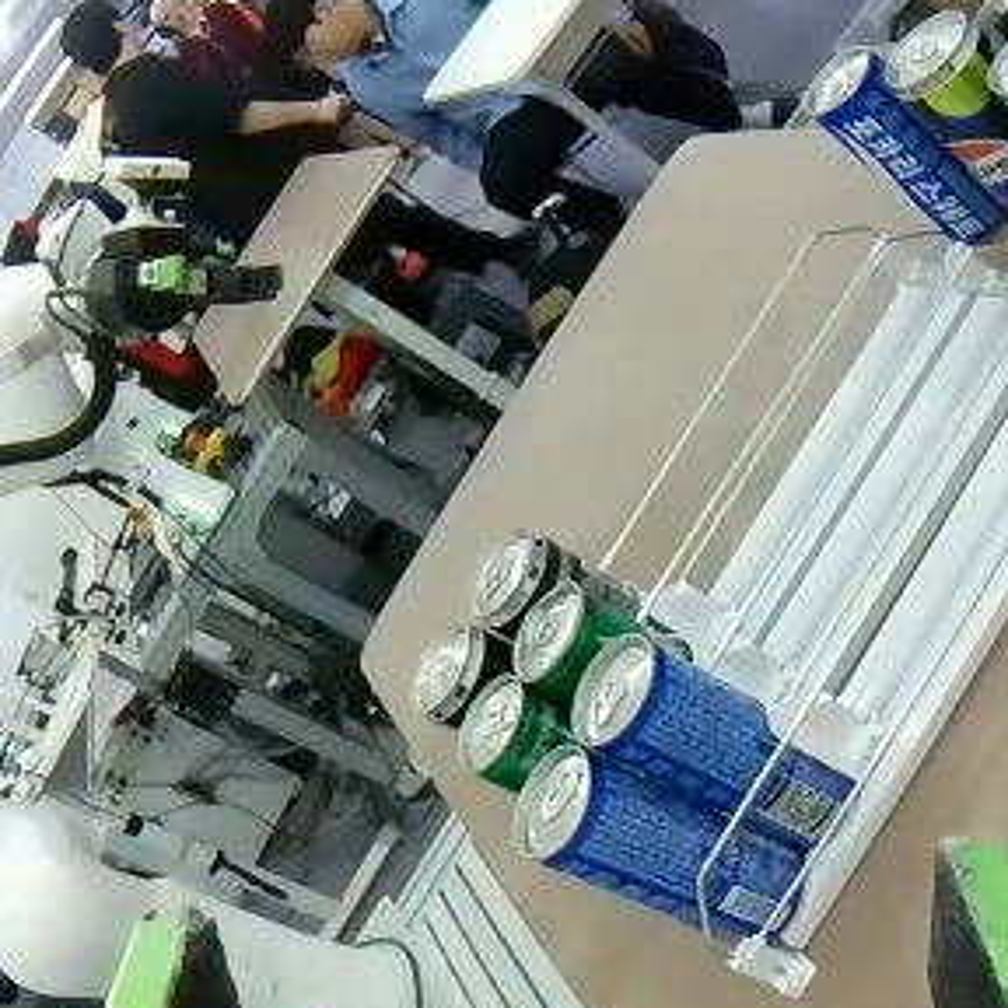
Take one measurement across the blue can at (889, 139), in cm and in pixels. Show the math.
True span ≈ 13.4 cm
Edge pixels: (827, 66), (976, 239)
Apparent span = √((976 − 827)² + (239 − 66)²) = 228 px
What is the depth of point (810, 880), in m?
0.57
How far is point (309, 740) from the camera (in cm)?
281.3
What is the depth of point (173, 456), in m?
2.93
